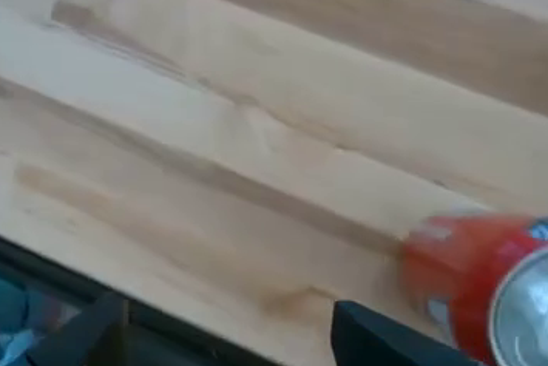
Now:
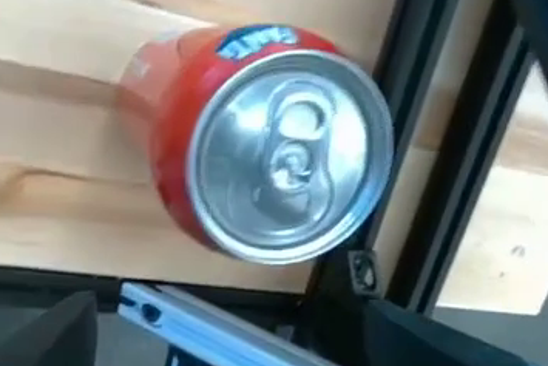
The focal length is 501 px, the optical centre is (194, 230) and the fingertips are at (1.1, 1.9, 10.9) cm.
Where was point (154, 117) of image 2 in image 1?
[453, 270]
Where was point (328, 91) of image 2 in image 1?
out of view
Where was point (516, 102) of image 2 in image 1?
out of view
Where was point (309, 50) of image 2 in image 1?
out of view
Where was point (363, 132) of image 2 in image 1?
out of view
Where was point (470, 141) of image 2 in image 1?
out of view
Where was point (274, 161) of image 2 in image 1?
out of view
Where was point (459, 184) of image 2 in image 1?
out of view
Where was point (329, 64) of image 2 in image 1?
out of view
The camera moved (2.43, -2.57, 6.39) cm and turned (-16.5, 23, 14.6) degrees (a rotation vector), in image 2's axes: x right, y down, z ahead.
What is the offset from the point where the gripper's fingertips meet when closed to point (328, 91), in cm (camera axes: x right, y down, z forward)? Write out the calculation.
Same point in image 1: out of view, so can't triangulate
Estimated depth ≈ 11.8 cm
Right of the camera = (x − centre x) × depth / focal length = (328 − 194) × 11.8 / 501 = 3.2 cm
Down from the camera = (y − centre y) × depth / focal length = (91 − 230) × 11.8 / 501 = -3.3 cm
Offset = (right, down, depth) − fingertips = (3.2, -3.3, 11.8) − (1.1, 1.9, 10.9) = (2.1, -5.2, 0.9) cm
Is that point where the fingertips would close? no
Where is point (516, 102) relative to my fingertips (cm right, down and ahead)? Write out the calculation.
Same point in image 1: out of view, so can't triangulate
Estimated depth ≈ 25.1 cm
Right of the camera ≈ 16.4 cm
Down from the camera ≈ -6.5 cm
Offset = (right, down, depth) − fingertips = (16.4, -6.5, 25.1) − (1.1, 1.9, 10.9) = (15.3, -8.4, 14.2) cm
Is that point where the fingertips would close? no
